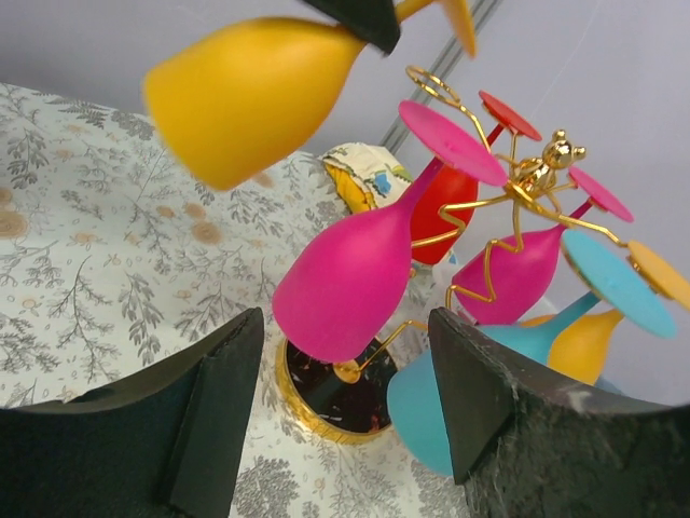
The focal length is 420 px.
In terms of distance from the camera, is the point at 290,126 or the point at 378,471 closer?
the point at 290,126

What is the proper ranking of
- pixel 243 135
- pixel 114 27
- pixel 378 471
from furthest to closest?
pixel 114 27 > pixel 378 471 > pixel 243 135

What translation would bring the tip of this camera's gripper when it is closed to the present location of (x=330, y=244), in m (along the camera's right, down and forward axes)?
(-0.011, -0.031, 0.126)

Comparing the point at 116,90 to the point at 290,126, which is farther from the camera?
the point at 116,90

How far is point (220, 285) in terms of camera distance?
0.486 m

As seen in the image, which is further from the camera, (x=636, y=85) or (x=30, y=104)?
(x=636, y=85)

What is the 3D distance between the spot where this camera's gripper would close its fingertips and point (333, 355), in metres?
0.155

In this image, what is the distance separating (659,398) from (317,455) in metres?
0.494

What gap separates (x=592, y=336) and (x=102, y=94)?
722mm

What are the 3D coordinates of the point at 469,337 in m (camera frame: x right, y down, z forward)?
(0.032, 0.019, 0.112)

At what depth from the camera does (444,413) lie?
5.11 inches

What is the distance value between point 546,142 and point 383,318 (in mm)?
568

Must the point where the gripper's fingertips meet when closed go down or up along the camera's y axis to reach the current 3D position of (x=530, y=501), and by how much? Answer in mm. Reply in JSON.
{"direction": "down", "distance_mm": 22}

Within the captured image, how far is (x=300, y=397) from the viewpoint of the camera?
417 mm

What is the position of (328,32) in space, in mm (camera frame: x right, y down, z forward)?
(-11, -121, 220)

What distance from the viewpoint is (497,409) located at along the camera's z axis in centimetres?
8.4

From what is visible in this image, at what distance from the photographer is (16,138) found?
1.559 feet

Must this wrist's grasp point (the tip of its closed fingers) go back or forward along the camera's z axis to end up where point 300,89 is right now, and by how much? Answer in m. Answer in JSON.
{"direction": "forward", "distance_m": 0.072}

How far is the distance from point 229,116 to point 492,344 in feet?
0.590

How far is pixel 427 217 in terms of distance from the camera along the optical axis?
0.438 m

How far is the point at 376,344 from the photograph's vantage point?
521 millimetres

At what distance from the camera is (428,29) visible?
31.03 inches

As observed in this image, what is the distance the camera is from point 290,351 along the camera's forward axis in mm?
450

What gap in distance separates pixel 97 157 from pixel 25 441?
1.875 ft

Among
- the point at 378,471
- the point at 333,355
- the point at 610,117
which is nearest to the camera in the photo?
the point at 333,355

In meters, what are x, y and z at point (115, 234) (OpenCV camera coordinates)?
(-0.254, -0.032, 0.457)

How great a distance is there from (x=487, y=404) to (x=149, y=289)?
16.37 inches
